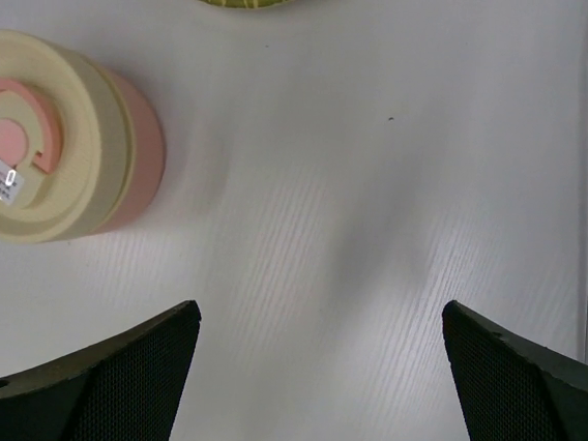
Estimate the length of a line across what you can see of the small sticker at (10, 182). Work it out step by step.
Real size ≈ 2.1 cm
Endpoints: (10, 167), (10, 205)
Size in pixels = 205 − 167 = 38 px
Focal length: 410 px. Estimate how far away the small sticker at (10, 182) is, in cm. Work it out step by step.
Distance from the camera = focal length × real size ÷ size in pixels = 410 × 2.1 ÷ 38 = 22.7 cm
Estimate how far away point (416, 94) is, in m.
0.254
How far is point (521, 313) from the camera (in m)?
0.262
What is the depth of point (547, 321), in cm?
26.0
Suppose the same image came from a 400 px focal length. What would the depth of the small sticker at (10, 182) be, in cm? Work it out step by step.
Distance from the camera = focal length × real size ÷ size in pixels = 400 × 2.1 ÷ 38 = 22.1 cm
